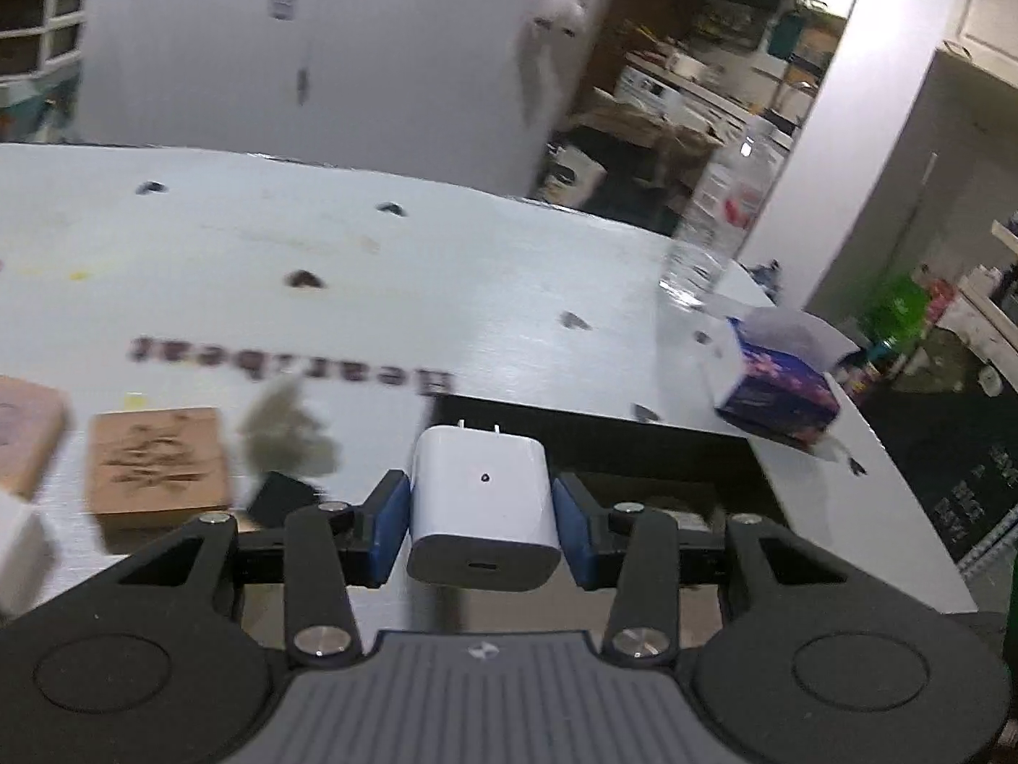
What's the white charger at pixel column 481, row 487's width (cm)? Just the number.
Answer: 3.6
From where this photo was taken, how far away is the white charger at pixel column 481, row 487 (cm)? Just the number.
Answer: 13.7
